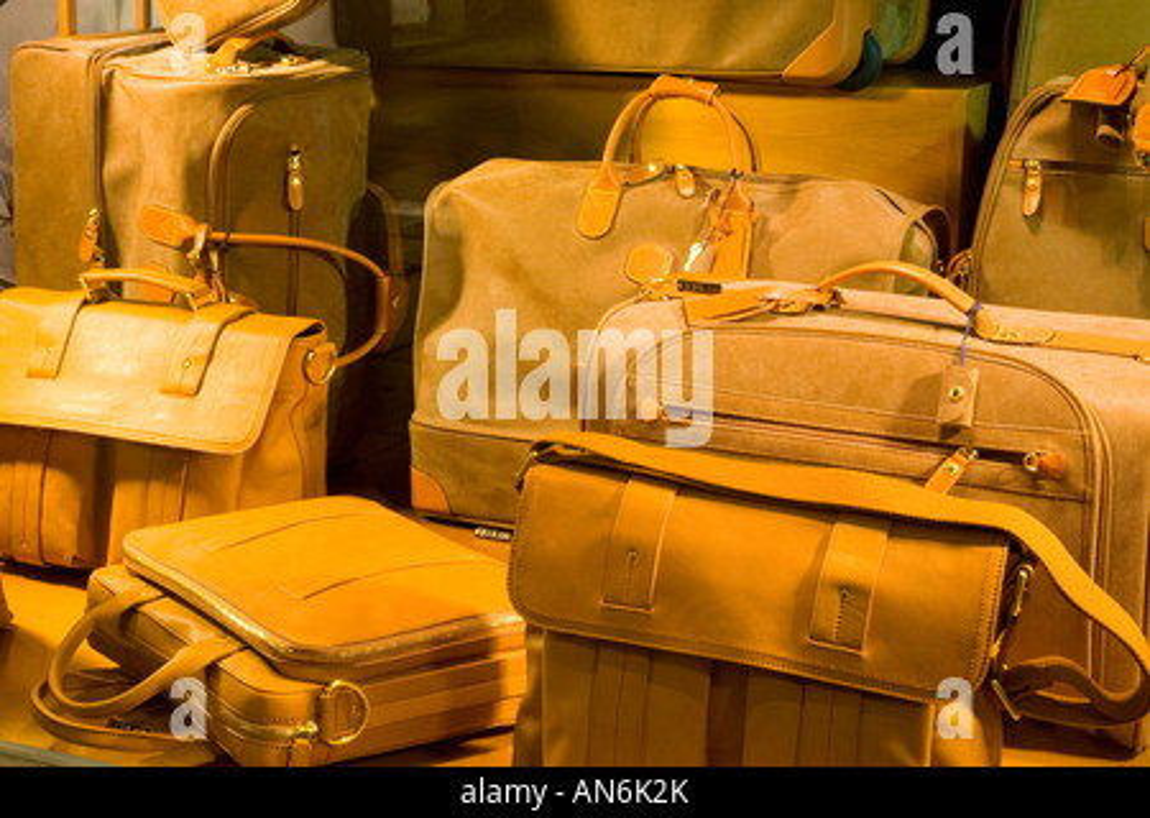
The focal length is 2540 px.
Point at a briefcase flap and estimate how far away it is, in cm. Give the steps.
Pixel: (755, 568)
Edge pixels: (520, 522), (995, 614)
Apparent size = sqrt((995 - 520)^2 + (614 - 522)^2) = 484 px
Actual size: about 38.0 cm
Depth = focal length * actual size / apparent size = 2540 * 38.0 / 484 = 199.4 cm
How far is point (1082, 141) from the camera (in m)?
2.398
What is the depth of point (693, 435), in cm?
226.1
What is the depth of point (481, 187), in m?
2.588
